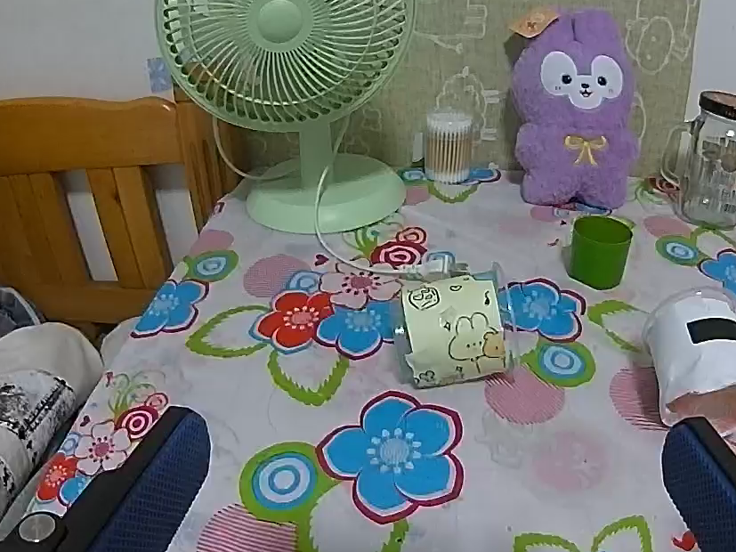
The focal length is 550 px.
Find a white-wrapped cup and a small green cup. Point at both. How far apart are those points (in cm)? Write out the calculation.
White-wrapped cup: at (701, 355), depth ≈ 29.3 cm
Small green cup: at (597, 239), depth ≈ 47.2 cm
Gap across the image ≈ 7.5 cm
Depth gap = 47.2 − 29.3 = 17.9 cm
Total distance = √(gap across the image² + depth gap²) = √(7.5² + 17.9²) = 19.4 cm
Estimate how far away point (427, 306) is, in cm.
33.2
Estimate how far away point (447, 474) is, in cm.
29.4
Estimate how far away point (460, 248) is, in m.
0.51
